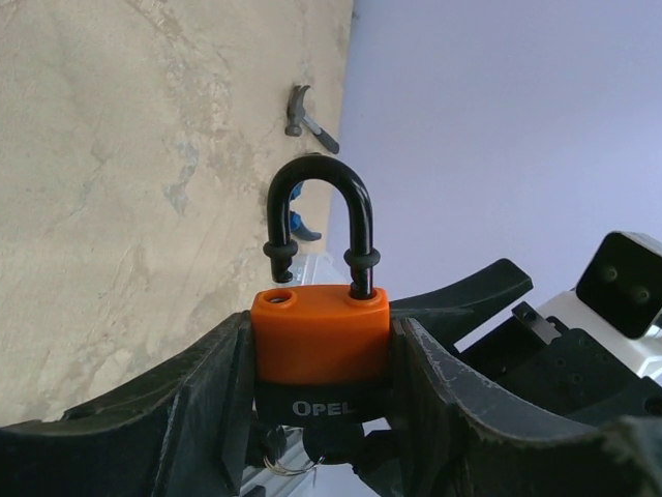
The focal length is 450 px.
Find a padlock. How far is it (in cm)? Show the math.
Location: (319, 323)
Opposite edges: (268, 290), (383, 290)
Span in pixels = 383 - 268 = 115 px
True span ≈ 3.6 cm
Distance = focal length · true span / span in pixels = 450 · 3.6 / 115 = 14.1 cm
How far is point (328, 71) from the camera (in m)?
0.626
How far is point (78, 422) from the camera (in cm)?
6.1
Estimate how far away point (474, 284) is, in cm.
22.0
